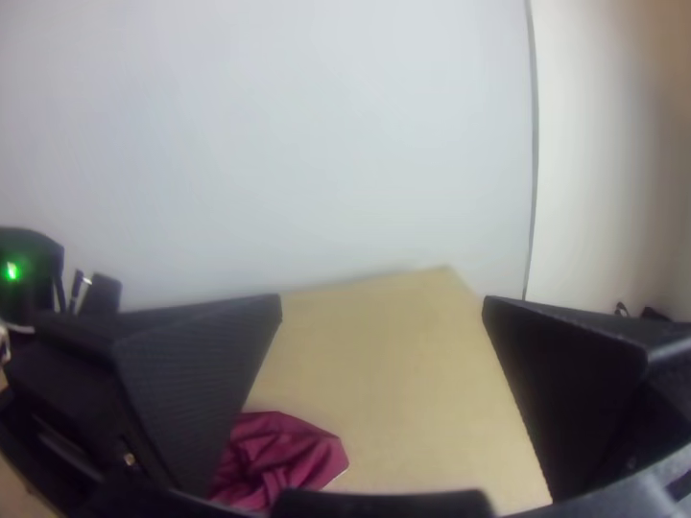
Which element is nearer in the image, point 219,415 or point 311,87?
point 219,415

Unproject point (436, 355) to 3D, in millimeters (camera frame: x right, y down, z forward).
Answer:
(125, 140, 445)

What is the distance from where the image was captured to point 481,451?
0.967 feet

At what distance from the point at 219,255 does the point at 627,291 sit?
1.487 meters

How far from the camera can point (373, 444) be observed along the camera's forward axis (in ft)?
1.102

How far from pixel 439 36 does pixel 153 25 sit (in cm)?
61.6

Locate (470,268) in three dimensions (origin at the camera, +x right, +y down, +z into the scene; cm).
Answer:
(32.4, 2.8, 81.7)

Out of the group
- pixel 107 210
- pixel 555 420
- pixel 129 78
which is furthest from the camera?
pixel 107 210

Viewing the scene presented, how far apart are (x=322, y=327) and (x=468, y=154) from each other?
48.8cm

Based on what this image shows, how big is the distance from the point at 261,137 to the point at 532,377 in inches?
25.29

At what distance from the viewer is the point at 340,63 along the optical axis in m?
0.565

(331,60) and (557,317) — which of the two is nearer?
(557,317)

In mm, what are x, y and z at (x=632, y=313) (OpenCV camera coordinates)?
(1316, 309, 1092)

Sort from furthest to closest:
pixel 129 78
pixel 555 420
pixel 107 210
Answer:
pixel 107 210, pixel 129 78, pixel 555 420

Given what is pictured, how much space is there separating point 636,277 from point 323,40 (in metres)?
1.439

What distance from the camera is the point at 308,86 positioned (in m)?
0.579

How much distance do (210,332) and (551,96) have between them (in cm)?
87.8

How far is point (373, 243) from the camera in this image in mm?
747

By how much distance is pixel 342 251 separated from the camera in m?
0.746

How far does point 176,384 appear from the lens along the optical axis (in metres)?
0.060

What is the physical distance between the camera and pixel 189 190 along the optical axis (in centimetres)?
64.0

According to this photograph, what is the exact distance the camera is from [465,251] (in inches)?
31.20

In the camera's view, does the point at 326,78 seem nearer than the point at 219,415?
No
